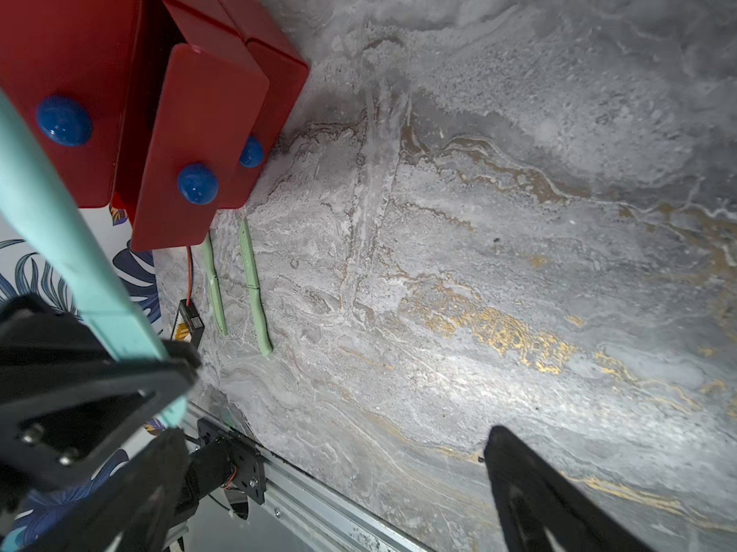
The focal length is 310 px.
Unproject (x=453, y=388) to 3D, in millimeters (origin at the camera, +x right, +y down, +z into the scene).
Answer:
(66, 84, 256)

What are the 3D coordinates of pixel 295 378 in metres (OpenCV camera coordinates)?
(-0.092, 0.118, 0.377)

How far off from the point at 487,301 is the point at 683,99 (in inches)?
5.35

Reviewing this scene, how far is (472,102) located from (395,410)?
0.243 m

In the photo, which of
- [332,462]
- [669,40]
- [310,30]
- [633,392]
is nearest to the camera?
[669,40]

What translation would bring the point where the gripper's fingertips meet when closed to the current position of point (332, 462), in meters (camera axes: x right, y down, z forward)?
(-0.034, 0.151, 0.261)

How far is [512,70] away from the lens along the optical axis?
20.3cm

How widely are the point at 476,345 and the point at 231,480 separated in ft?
1.516

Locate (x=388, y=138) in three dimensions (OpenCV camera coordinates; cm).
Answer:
(1.6, -10.8, 26.0)

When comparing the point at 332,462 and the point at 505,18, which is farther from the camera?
the point at 332,462

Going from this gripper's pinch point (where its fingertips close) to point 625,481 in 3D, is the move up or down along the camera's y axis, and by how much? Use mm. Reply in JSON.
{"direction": "down", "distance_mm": 64}

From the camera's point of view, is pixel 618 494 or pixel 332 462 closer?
pixel 618 494

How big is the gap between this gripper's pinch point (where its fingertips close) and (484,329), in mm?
168

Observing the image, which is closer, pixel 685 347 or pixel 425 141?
pixel 685 347

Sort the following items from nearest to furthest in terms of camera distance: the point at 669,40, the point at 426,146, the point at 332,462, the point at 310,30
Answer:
the point at 669,40, the point at 426,146, the point at 310,30, the point at 332,462

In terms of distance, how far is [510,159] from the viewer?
0.211 metres

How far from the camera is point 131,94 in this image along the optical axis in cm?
22.8

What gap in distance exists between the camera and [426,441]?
27.7 cm

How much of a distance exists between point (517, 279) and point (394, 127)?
0.144 meters

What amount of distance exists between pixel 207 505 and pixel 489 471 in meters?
0.700

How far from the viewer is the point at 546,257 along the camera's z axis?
20.7 cm

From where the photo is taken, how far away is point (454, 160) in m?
0.232

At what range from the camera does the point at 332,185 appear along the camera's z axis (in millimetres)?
301

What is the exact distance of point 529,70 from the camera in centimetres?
19.9

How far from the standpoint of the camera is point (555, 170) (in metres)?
0.198

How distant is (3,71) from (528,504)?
0.354m

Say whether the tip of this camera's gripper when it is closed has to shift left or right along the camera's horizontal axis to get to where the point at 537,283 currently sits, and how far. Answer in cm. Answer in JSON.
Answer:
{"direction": "right", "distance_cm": 11.7}
